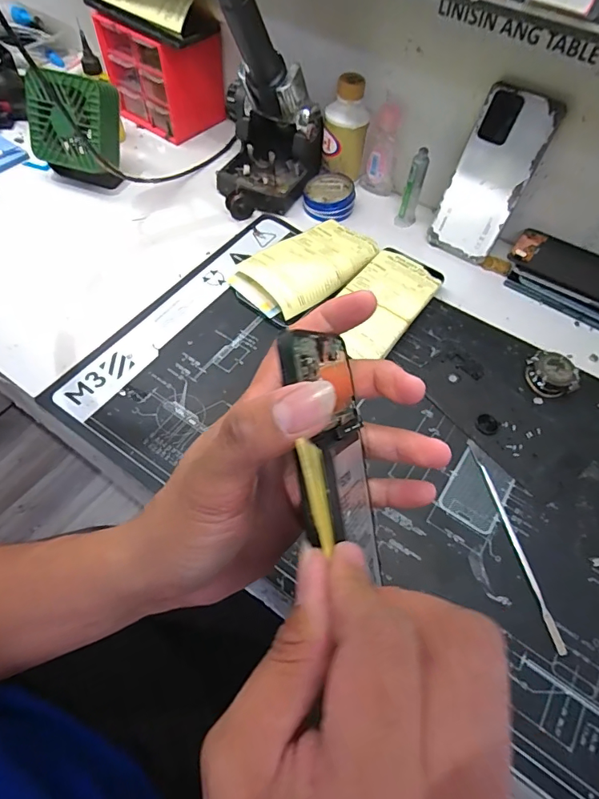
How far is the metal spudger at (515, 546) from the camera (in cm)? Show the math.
Edges: (469, 441), (564, 657)
Physical size ≈ 18.8 cm
Size in the image = √((564 - 469)² + (657 - 441)²) = 236 px
Focal length ≈ 450 px
Depth = focal length × physical size / size in the image = 450 × 18.8 / 236 = 35.8 cm
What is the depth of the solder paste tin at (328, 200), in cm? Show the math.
Edges: (302, 197), (355, 197)
Physical size ≈ 6.6 cm
Size in the image = 355 - 302 = 53 px
Depth = focal length × physical size / size in the image = 450 × 6.6 / 53 = 56.0 cm
